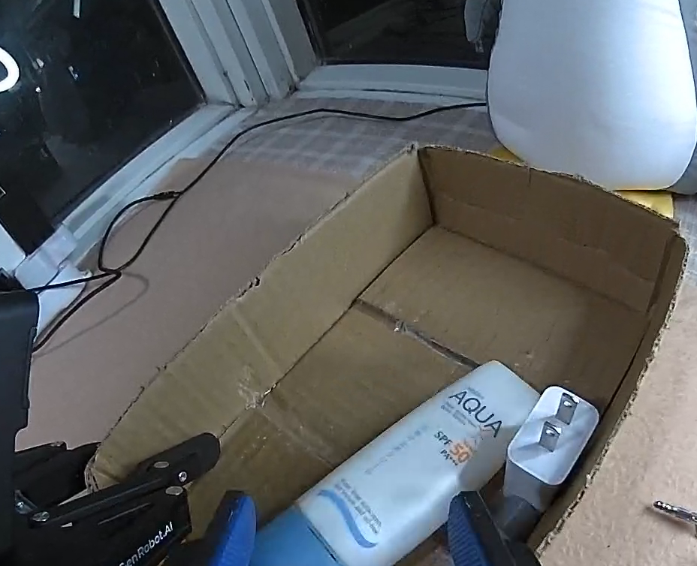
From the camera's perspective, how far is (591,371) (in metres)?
0.201

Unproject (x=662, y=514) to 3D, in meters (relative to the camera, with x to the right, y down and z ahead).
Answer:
(0.140, 0.093, 0.150)

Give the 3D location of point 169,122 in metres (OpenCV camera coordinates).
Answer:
(-0.228, -0.218, 0.548)

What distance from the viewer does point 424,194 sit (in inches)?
11.47

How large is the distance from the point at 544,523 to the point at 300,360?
0.527 ft

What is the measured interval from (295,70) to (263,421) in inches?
18.77

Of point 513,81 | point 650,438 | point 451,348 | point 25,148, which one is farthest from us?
point 25,148

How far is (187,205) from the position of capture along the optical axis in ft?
1.432

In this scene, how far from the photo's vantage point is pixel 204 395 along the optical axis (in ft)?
0.713

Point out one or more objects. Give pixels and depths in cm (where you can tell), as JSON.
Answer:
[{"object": "blue cap", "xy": [306, 565], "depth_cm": 14.1}, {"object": "open cardboard box", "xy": [632, 340]}, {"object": "white plug adapter", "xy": [546, 447], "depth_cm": 14.2}]

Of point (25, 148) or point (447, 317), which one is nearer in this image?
point (447, 317)

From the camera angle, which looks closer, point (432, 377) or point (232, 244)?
point (432, 377)

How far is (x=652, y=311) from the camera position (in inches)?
7.94

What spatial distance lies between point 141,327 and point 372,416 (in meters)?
0.204

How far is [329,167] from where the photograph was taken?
0.412 m

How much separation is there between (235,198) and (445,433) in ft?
1.022

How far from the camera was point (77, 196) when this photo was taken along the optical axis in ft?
1.574

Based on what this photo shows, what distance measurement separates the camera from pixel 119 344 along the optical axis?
1.060 ft
